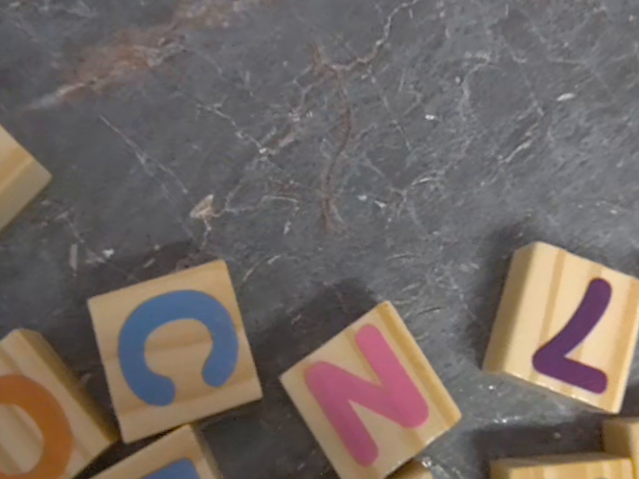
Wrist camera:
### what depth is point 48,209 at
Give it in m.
Its depth is about 0.153m.

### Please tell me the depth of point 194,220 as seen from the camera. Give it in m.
Maybe 0.156m.

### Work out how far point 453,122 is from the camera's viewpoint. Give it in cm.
Point 453,122 sits about 16.6cm away.

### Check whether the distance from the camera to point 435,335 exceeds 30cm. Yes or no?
no

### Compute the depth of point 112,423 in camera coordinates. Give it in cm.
Somewhere near 14.4cm.

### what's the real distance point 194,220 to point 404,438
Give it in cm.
My estimate is 6.8cm.

